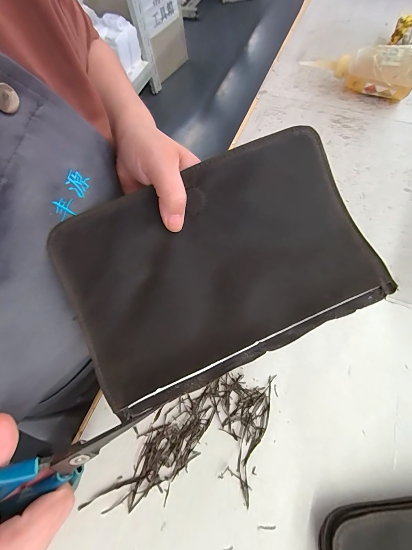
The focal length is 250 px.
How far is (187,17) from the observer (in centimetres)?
184.4

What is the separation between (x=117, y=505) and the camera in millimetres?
226

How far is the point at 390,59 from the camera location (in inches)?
13.35

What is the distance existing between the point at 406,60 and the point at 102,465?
24.13 inches

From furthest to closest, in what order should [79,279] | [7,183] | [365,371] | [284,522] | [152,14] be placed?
[152,14], [365,371], [284,522], [79,279], [7,183]

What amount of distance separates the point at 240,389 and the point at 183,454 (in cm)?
7.3

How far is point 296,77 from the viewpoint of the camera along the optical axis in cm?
42.4

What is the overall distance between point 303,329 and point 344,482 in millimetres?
152

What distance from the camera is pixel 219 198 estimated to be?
0.19 m

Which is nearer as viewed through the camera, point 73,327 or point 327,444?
point 73,327

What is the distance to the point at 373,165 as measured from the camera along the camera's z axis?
13.25 inches

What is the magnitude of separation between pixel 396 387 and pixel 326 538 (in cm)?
13.5

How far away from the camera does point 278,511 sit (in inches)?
8.53

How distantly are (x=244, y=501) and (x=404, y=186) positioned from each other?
401mm

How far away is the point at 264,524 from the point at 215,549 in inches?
1.67

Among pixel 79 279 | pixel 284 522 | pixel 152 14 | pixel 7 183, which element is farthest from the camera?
pixel 152 14

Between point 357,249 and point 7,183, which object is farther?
point 357,249

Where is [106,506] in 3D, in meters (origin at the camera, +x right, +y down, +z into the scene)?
(-0.083, 0.191, 0.226)

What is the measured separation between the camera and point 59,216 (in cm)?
18.5

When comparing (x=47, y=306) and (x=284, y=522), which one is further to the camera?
(x=284, y=522)

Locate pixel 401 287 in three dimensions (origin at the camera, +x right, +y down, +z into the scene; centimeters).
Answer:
(21.8, 1.1, 27.5)

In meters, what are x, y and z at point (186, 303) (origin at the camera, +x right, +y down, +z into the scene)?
(-0.014, 0.019, 0.188)

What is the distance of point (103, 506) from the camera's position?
226 mm
